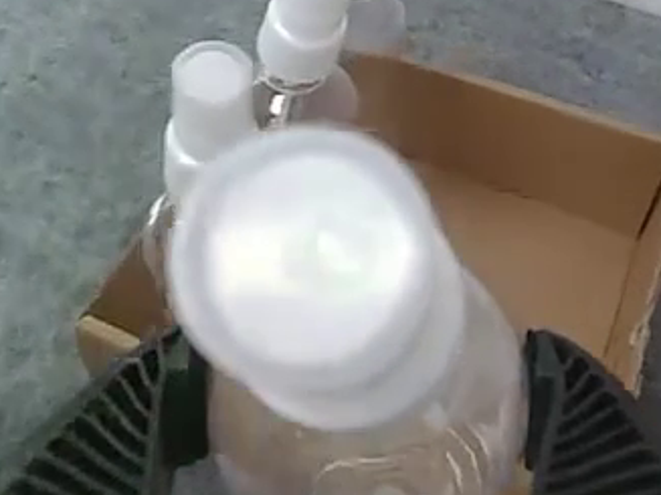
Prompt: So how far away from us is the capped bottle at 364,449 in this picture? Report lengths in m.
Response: 0.114 m

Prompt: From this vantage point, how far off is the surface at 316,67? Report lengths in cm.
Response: 26.7 cm

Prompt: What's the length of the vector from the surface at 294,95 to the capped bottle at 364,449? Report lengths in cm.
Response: 18.2 cm

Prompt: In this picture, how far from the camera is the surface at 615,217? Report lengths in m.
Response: 0.383 m

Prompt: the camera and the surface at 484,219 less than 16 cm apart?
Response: no

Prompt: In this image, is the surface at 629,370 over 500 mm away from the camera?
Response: no

